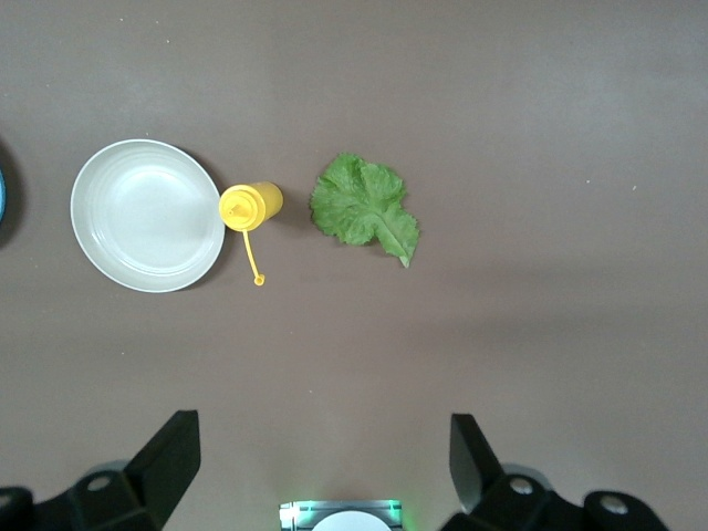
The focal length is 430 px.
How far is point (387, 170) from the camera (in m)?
0.549
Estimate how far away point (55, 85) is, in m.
0.533
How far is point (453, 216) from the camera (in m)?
0.577
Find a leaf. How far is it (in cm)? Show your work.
Pixel: (355, 201)
Edges: (316, 186), (416, 224)
Size in pixels = √((416 − 316)² + (224 − 186)²) = 107 px
Actual size ≈ 14.2 cm
Depth = focal length × actual size ÷ size in pixels = 430 × 14.2 ÷ 107 = 57.1 cm
